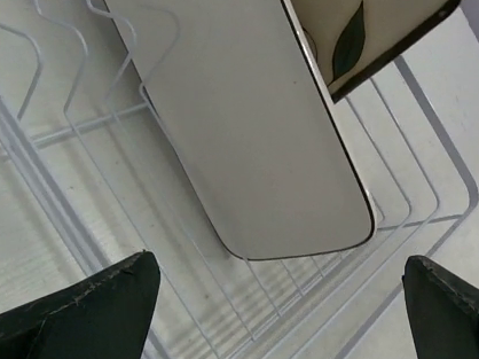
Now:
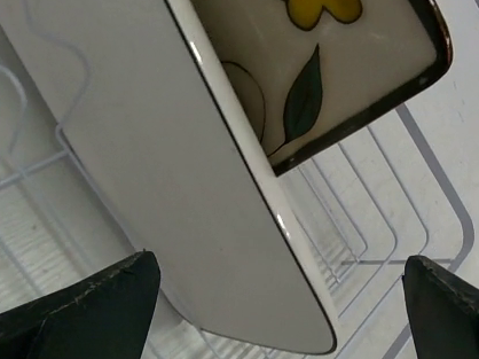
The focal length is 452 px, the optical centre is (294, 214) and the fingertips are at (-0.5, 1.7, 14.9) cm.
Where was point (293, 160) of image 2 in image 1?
[338, 94]
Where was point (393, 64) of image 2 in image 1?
[420, 5]
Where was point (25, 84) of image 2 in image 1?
[117, 52]
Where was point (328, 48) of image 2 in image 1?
[370, 2]
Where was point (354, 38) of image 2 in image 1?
out of view
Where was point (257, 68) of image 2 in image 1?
[313, 26]
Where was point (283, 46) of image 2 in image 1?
[336, 5]
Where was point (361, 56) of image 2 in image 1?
[395, 4]
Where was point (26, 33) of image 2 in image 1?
[130, 6]
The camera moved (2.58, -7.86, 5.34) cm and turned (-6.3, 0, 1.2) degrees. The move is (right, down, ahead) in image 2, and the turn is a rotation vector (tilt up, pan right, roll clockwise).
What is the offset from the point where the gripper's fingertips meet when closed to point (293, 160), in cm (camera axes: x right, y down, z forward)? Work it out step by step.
Same point in image 1: (338, 94)
Lens distortion: small
With the camera's turn undone = (338, 94) rotated by (6.3, 0, -1.2) degrees = (336, 38)
Shift in y = 38 − 160 = -122 px
Pixels from centre = 38 − 214 = -176 px
Depth = (focal length × move down − pixels from centre × move ahead) ÷ shift = (452 × (-7.86) − (-176) × 5.34) ÷ (-122) = (-3552.72 − (-939.84)) ÷ (-122) = -2612.88 ÷ (-122) = 21.4 cm
Right of the camera = (x − centre x) × depth ÷ focal length = (293 − 294) × 21.4 ÷ 452 = 0.0 cm
Down from the camera = (y − centre y) × depth ÷ focal length = (160 − 214) × 21.4 ÷ 452 = -2.6 cm
From the fingertips = (right, down, depth) − fingertips = (0.0, -2.6, 21.4) − (-0.5, 1.7, 14.9) = (0.5, -4.3, 6.5) cm
Between the fingers? no
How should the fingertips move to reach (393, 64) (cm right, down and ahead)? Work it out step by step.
Same point in image 1: (420, 5)
Lens distortion: small
With the camera's turn undone = (420, 5) rotated by (6.3, 0, -1.2) degrees = (422, -62)
Shift in y = -62 − 64 = -126 px
Pixels from centre = -62 − 214 = -276 px
Depth = (focal length × move down − pixels from centre × move ahead) ÷ shift = (452 × (-7.86) − (-276) × 5.34) ÷ (-126) = (-3552.72 − (-1473.84)) ÷ (-126) = -2078.88 ÷ (-126) = 16.5 cm
Right of the camera = (x − centre x) × depth ÷ focal length = (393 − 294) × 16.5 ÷ 452 = 3.6 cm
Down from the camera = (y − centre y) × depth ÷ focal length = (64 − 214) × 16.5 ÷ 452 = -5.5 cm
From the fingertips = (right, down, depth) − fingertips = (3.6, -5.5, 16.5) − (-0.5, 1.7, 14.9) = (4.1, -7.2, 1.6) cm
Between the fingers? no
